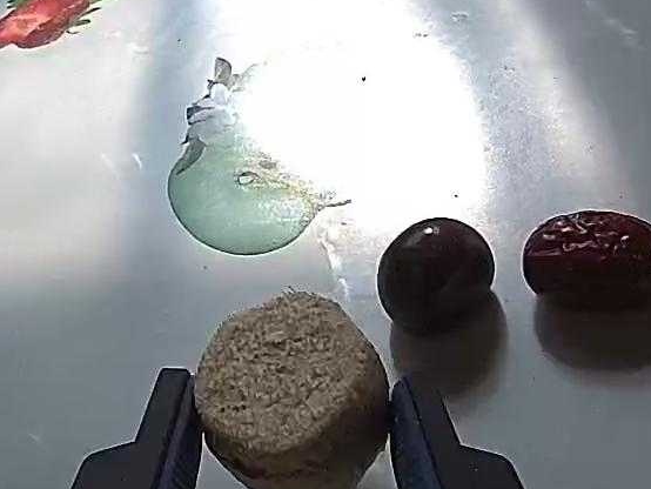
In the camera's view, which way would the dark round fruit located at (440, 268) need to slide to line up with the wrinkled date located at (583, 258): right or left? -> right
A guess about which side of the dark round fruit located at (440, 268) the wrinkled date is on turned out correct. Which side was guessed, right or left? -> right
